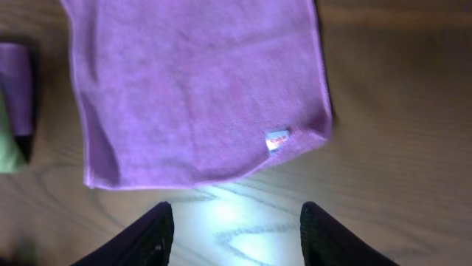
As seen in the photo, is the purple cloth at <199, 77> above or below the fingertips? above
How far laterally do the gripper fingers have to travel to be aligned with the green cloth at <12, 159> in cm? left 31.7cm
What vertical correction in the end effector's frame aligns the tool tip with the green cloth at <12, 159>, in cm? down 10.4cm
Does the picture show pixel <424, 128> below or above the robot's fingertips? above
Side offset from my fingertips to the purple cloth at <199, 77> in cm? left 3.9cm
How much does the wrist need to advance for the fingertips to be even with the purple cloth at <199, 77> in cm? 18.9cm
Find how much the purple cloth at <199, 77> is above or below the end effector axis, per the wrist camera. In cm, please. up 1.6cm
